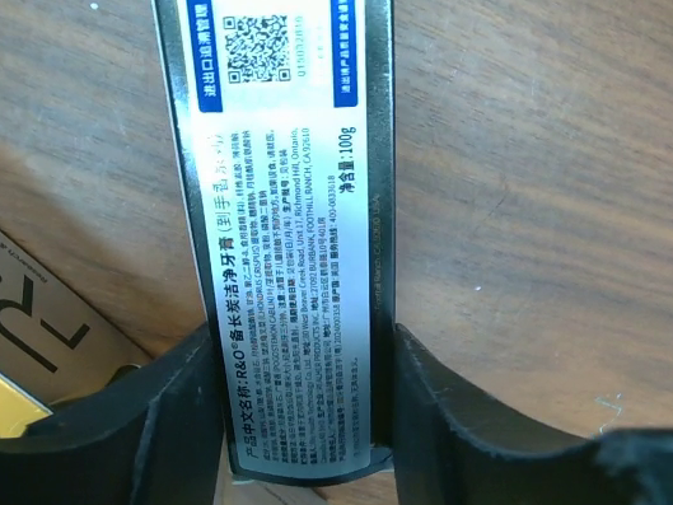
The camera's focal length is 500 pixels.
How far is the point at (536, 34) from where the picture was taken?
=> Close to 5.5 in.
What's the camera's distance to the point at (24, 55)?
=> 5.2 in, roughly.
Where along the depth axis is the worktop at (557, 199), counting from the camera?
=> About 6.2 in.
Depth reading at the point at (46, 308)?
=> Its depth is about 5.5 in.
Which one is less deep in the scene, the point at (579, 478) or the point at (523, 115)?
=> The nearer one is the point at (579, 478).
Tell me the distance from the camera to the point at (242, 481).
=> I'd estimate 5.3 in.
